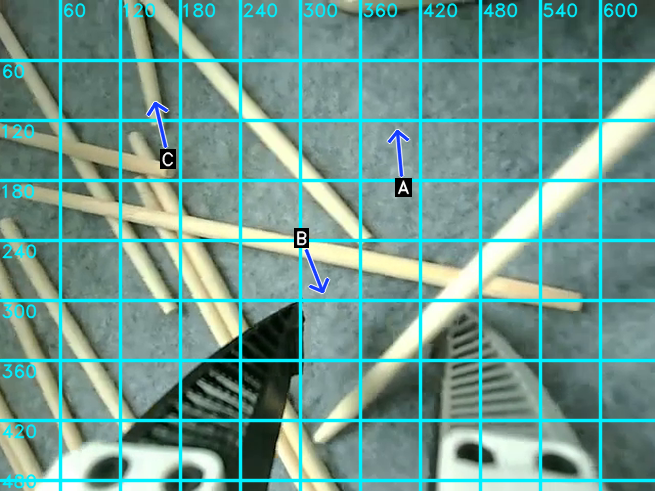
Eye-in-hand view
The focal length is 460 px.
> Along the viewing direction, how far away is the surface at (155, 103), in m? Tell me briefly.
Roughly 0.152 m.
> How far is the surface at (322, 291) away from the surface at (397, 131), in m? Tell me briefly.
Close to 0.048 m.
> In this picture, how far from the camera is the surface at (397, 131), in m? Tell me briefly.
I'd say 0.122 m.
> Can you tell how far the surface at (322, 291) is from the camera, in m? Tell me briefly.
0.132 m or so.
